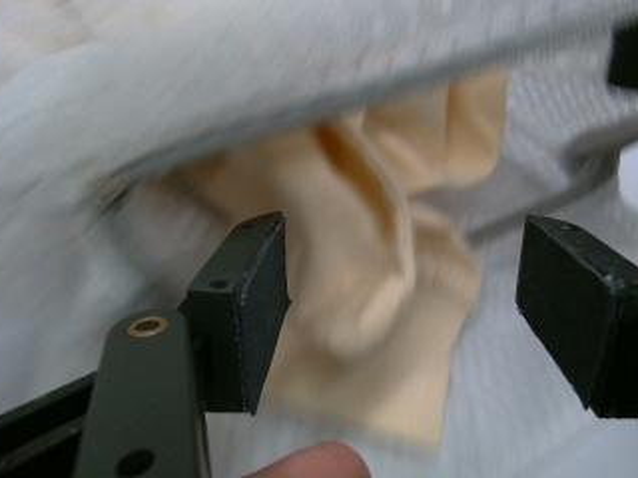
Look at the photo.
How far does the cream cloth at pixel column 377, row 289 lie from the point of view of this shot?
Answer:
Approx. 0.147 metres
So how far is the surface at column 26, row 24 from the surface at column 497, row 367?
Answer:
Approx. 0.258 metres
